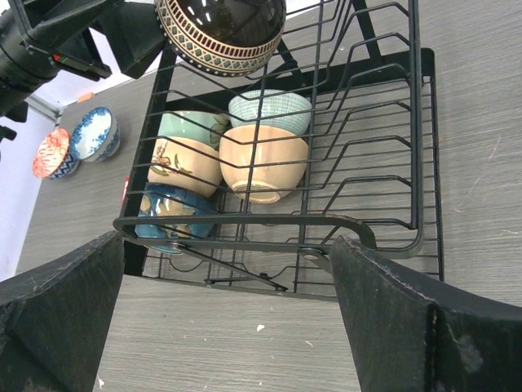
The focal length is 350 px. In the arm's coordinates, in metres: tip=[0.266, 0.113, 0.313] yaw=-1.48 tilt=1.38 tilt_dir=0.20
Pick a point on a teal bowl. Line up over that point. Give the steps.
Teal bowl: pixel (178, 126)
Going straight down, the gripper lands at: (369, 326)
Offset right in the picture ~ -0.178 m
Offset up in the picture ~ 0.252 m
Picture right, in the arm's axes = (cos(yaw), sin(yaw)) = (cos(-1.48), sin(-1.48)) = (0.091, -0.996)
Picture up, in the arm's axes = (-sin(yaw), cos(yaw)) = (0.996, 0.091)
Move = offset right * picture right + offset up * picture up = -0.178 * (0.091, -0.996) + 0.252 * (0.996, 0.091) = (0.235, 0.200) m
Goal = tip + move = (0.266, 0.113) + (0.235, 0.200) = (0.501, 0.313) m
Length of the move = sqrt(0.235**2 + 0.200**2) = 0.309 m
Lined up already (within 0.02 m)? 0.309 >= 0.02, so no
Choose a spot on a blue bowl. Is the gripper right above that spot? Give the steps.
Blue bowl: pixel (159, 206)
Going straight down, the gripper lands at: (369, 326)
Offset right in the picture ~ -0.196 m
Offset up in the picture ~ 0.138 m
Picture right, in the arm's axes = (cos(yaw), sin(yaw)) = (cos(-1.48), sin(-1.48)) = (0.091, -0.996)
Picture up, in the arm's axes = (-sin(yaw), cos(yaw)) = (0.996, 0.091)
Move = offset right * picture right + offset up * picture up = -0.196 * (0.091, -0.996) + 0.138 * (0.996, 0.091) = (0.120, 0.208) m
Goal = tip + move = (0.266, 0.113) + (0.120, 0.208) = (0.386, 0.321) m
Length of the move = sqrt(0.120**2 + 0.208**2) = 0.240 m
Lined up (within 0.02 m)? 0.240 >= 0.02, so no
